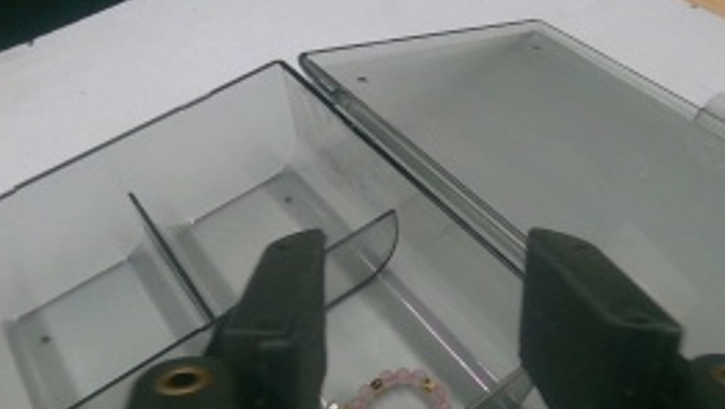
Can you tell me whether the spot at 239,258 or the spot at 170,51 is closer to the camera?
the spot at 239,258

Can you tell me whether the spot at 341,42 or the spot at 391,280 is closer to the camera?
the spot at 391,280

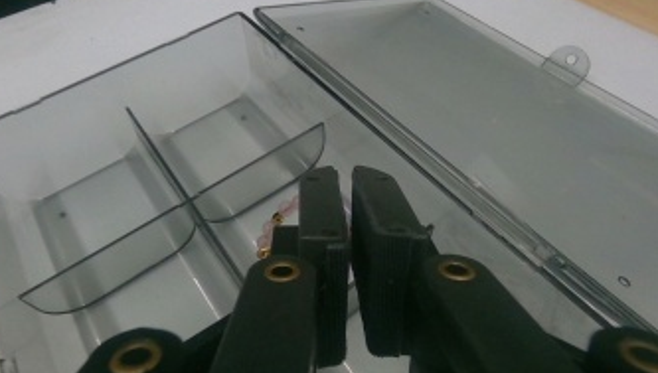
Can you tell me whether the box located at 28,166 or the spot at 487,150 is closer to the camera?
the box located at 28,166

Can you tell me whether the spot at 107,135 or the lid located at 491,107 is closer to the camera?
the spot at 107,135

